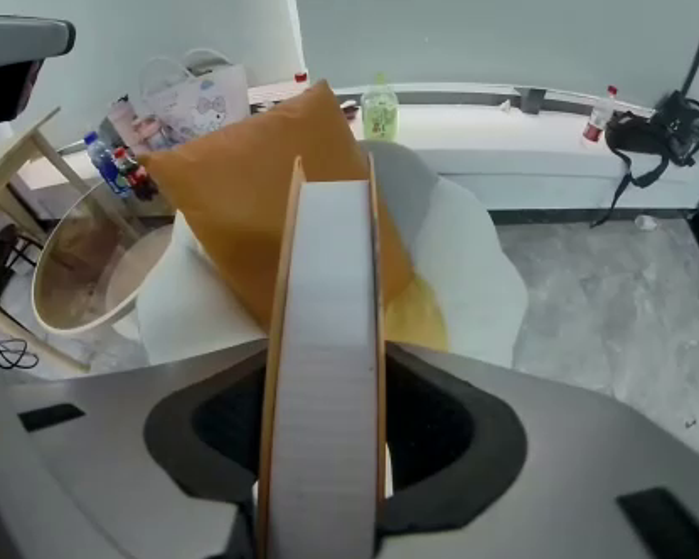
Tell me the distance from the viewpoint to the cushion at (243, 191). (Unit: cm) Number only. 34.6
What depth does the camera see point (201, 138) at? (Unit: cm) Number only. 32.6
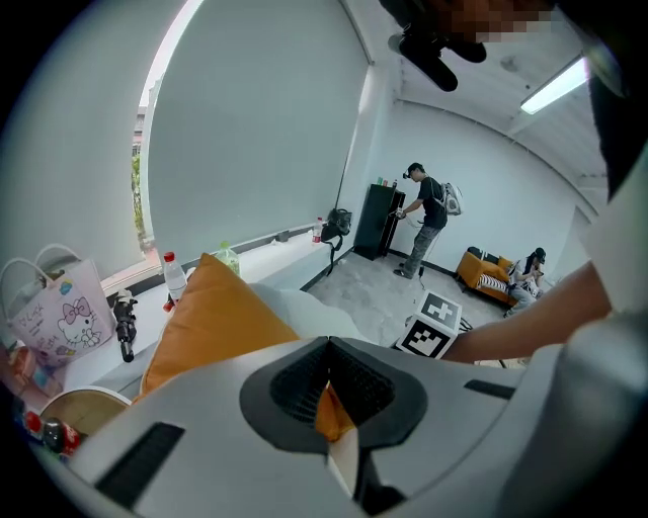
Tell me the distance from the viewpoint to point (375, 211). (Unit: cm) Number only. 198.8
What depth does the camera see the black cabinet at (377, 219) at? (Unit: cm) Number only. 200.4
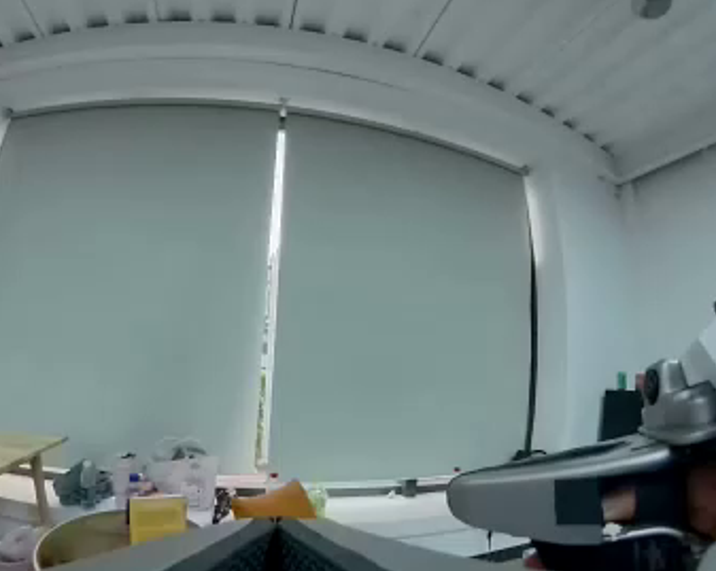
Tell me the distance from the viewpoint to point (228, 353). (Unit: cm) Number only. 142.6
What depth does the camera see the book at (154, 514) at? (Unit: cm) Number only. 59.9
